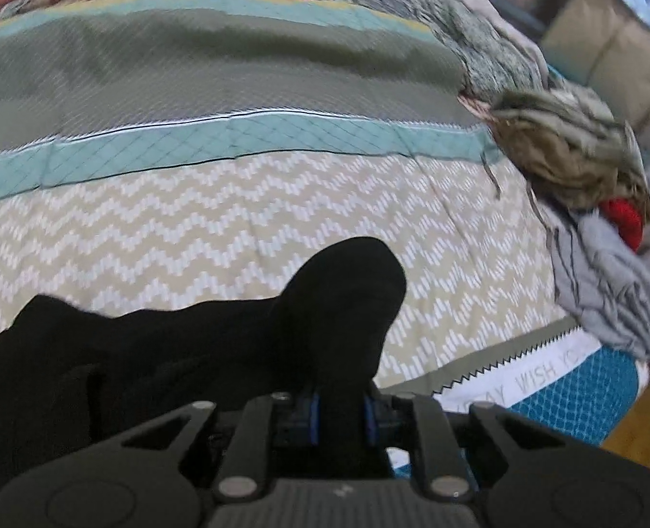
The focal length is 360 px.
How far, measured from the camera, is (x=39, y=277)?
0.775 feet

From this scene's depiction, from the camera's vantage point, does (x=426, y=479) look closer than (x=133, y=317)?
Yes

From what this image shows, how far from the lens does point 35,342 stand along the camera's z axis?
0.18 meters

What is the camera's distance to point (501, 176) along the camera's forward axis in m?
0.48

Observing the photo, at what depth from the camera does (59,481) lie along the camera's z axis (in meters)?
0.05

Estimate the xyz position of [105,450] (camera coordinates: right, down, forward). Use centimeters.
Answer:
(-5.0, 4.0, 6.2)

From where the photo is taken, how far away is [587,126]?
410 mm

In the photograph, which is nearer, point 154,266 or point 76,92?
point 154,266

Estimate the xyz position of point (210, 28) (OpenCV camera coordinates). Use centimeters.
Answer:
(-16.4, -33.6, 41.2)

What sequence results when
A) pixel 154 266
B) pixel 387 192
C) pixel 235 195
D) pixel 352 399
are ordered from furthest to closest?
1. pixel 387 192
2. pixel 235 195
3. pixel 154 266
4. pixel 352 399

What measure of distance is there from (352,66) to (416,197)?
0.28 meters

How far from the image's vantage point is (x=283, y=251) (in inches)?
12.20

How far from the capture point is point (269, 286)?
28.8 cm

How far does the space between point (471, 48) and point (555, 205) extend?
436 millimetres

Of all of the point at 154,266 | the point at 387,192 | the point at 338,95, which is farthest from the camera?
the point at 338,95

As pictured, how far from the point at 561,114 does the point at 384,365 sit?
1.599 ft

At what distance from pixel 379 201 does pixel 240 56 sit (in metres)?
0.31

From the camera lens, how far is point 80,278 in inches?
9.79

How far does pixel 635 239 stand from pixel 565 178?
0.587 ft

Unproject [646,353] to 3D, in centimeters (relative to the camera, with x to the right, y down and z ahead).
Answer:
(46.3, 11.6, 35.2)

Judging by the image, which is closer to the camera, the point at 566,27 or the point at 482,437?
the point at 482,437

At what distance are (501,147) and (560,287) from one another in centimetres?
26.3

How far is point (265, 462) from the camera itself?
65mm
